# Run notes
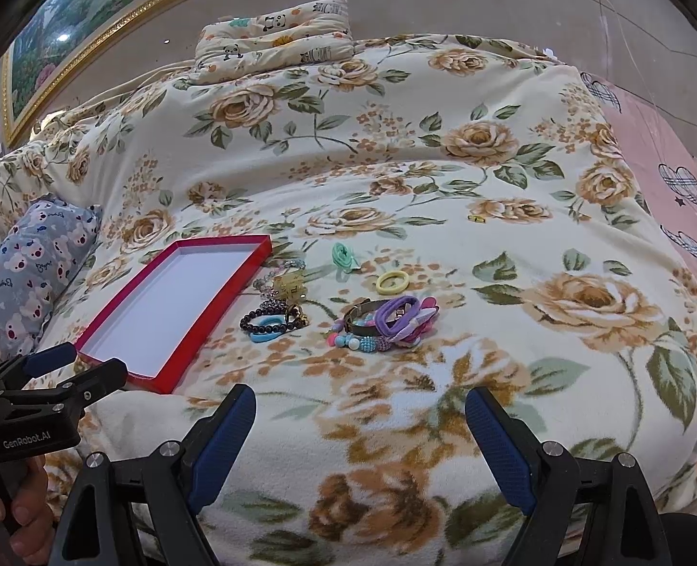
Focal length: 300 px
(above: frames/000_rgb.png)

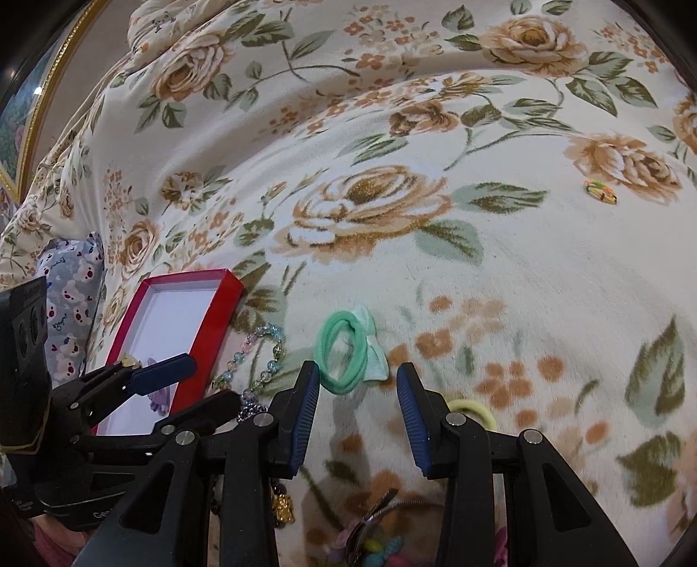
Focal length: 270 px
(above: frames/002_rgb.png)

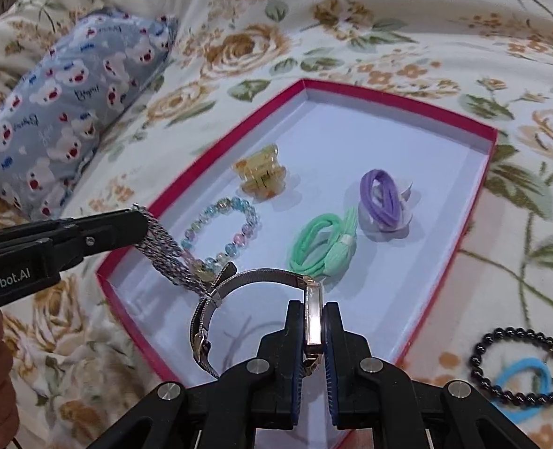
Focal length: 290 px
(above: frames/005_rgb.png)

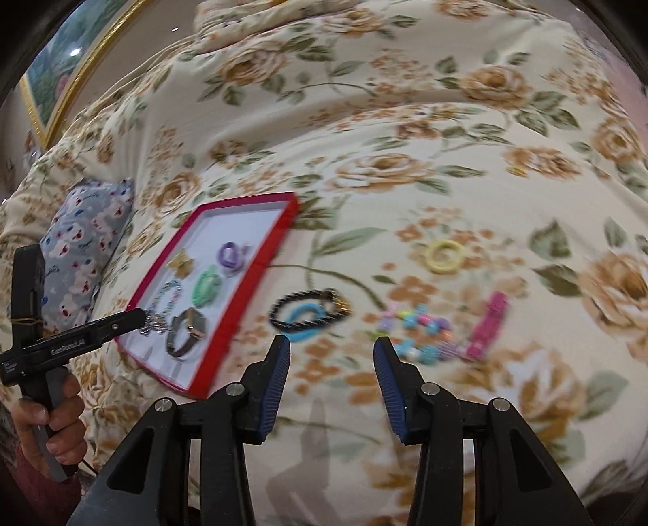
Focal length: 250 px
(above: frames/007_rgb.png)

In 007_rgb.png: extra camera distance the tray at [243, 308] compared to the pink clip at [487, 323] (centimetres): 9.7
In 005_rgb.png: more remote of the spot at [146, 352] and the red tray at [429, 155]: red tray at [429, 155]
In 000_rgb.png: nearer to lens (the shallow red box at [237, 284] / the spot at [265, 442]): spot at [265, 442]
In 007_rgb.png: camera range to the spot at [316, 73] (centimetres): 42.5
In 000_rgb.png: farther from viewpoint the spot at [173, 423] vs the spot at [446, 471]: spot at [173, 423]
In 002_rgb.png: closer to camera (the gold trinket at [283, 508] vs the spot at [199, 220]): gold trinket at [283, 508]
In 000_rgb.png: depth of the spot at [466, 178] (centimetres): 57.6
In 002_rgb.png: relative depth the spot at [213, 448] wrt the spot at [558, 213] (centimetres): -7.1
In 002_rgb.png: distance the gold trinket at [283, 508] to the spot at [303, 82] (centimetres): 49.2
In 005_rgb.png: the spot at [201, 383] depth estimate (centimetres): 15.9
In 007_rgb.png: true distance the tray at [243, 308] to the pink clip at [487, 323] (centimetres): 22.7
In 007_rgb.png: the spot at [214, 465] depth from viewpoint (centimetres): 4.4
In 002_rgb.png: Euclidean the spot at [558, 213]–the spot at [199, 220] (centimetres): 47.3
